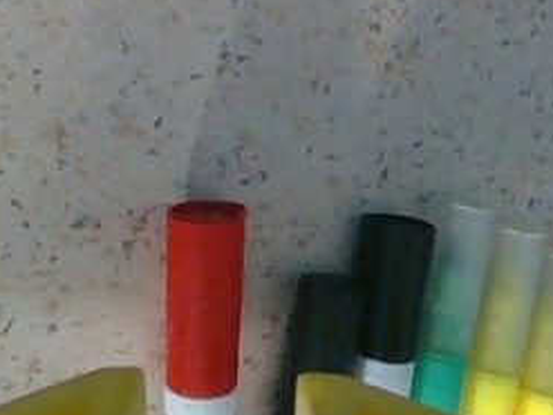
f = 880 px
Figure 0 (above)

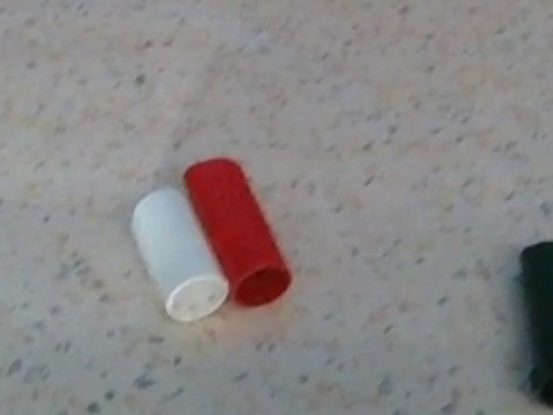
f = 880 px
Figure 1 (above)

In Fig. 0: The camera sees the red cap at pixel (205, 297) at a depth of 18 cm.
